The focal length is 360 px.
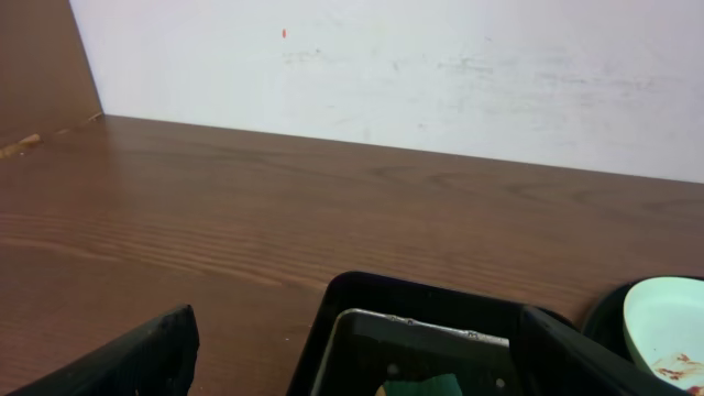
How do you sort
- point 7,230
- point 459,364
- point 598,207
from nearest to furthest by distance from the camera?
1. point 459,364
2. point 7,230
3. point 598,207

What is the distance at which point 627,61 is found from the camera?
1.583 ft

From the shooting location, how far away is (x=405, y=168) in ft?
1.782

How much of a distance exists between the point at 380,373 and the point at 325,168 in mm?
327

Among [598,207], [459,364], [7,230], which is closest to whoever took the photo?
[459,364]

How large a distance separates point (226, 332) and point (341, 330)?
9.2cm

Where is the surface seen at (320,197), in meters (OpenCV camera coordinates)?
(-0.044, -0.002, 0.464)

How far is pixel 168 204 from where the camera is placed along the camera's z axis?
43.0 centimetres

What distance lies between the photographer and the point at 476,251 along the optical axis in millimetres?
389

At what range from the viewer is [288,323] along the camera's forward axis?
0.294m

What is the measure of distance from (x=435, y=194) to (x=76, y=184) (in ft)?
1.533

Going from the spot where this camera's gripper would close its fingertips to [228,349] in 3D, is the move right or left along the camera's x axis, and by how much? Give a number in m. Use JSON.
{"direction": "left", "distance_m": 0.095}

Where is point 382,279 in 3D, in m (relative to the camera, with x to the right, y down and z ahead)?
(0.022, 0.063, 0.280)

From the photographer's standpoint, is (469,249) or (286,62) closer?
(469,249)

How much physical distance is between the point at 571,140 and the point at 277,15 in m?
0.481

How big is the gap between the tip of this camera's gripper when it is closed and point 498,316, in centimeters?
22.3

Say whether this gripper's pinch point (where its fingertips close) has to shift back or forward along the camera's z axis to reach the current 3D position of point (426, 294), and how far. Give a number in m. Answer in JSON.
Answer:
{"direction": "forward", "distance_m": 0.183}

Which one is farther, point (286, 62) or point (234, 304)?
point (286, 62)

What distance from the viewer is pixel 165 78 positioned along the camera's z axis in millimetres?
598

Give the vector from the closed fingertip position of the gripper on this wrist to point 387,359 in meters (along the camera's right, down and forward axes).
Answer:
(0.026, 0.087, 0.174)

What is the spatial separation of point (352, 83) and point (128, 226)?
36.1 centimetres

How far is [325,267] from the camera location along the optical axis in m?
0.354

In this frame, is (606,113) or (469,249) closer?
(469,249)

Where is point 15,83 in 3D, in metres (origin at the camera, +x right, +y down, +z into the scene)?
(-0.483, -0.165, 0.505)

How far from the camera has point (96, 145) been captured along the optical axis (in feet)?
1.812

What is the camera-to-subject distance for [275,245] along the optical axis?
1.237ft

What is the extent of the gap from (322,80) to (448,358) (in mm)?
436
